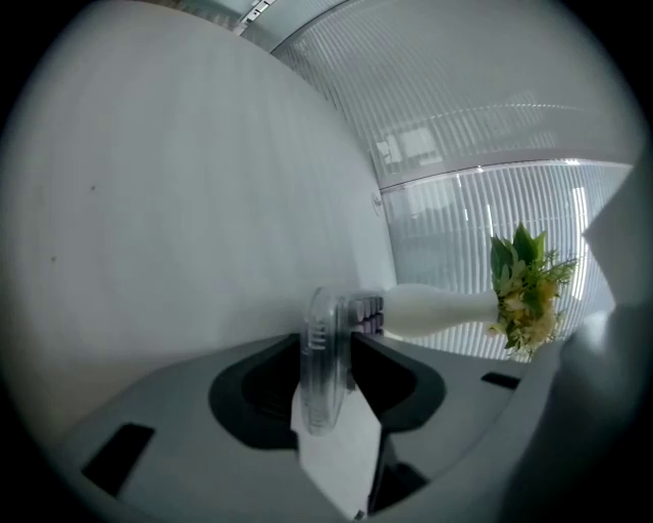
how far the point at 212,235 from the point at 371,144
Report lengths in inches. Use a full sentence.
The Euclidean distance from the point at 212,235 to the point at 371,144 measures 19.2 inches.
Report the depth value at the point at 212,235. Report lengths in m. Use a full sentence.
In this image, the depth of the point at 212,235 is roughly 0.071 metres.
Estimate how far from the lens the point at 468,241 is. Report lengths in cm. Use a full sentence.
The range from the camera to the point at 468,241 is 32.0 centimetres.
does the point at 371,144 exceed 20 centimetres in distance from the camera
Yes
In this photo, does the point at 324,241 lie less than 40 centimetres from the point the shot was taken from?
Yes
